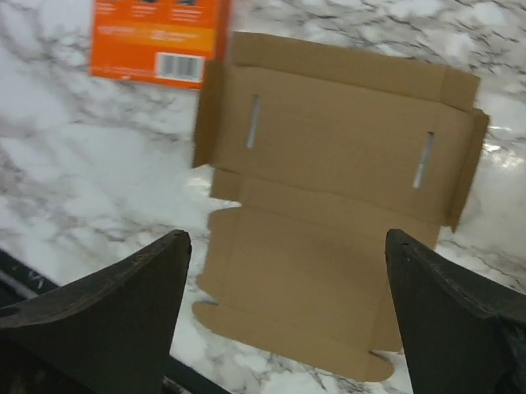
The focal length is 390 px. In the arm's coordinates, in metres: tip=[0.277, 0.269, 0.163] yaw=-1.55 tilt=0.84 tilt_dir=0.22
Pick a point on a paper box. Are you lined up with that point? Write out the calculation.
Paper box: pixel (329, 145)
Where the gripper would land if lowered vertically: (335, 202)
Offset right in the picture ≈ -0.004 m
Offset up in the picture ≈ 0.041 m
Picture right, in the arm's axes = (cos(yaw), sin(yaw)) = (cos(-1.55), sin(-1.55)) = (0.021, -1.000)
Picture up, in the arm's axes = (-sin(yaw), cos(yaw)) = (1.000, 0.021)
Move = offset right × picture right + offset up × picture up = -0.004 × (0.021, -1.000) + 0.041 × (1.000, 0.021) = (0.041, 0.005) m
New position = tip + move = (0.277, 0.269) + (0.041, 0.005) = (0.318, 0.274) m
Length of the move = √(0.041² + 0.005²) = 0.041 m
Lined up (within 0.02 m)? 0.041 ≥ 0.02, so no
